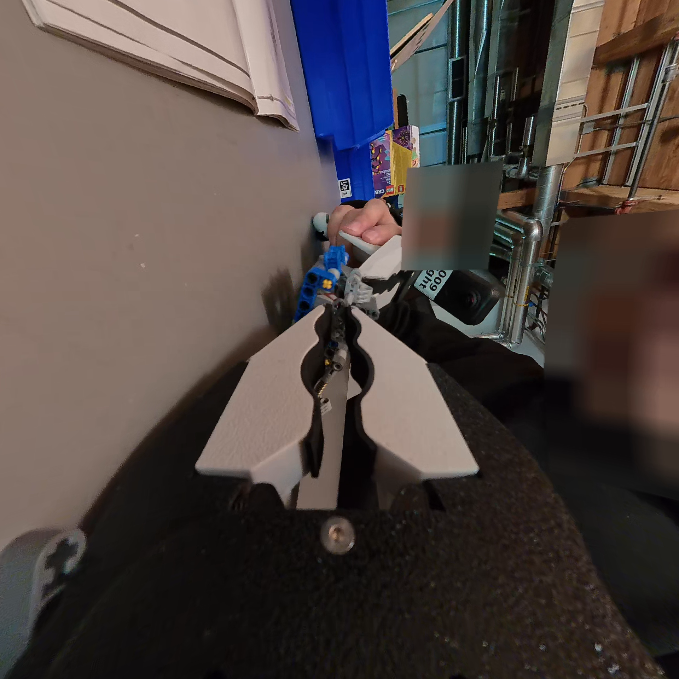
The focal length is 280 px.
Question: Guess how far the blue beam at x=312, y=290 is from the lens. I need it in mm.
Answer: approx. 154 mm

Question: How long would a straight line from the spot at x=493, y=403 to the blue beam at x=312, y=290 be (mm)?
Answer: approx. 292 mm

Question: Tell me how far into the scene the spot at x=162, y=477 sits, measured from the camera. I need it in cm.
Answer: approx. 6.3 cm

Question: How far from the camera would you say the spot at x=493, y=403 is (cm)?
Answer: approx. 34.1 cm

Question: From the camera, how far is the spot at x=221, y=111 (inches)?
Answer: approx. 5.3 in

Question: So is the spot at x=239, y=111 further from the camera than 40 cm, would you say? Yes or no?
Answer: no

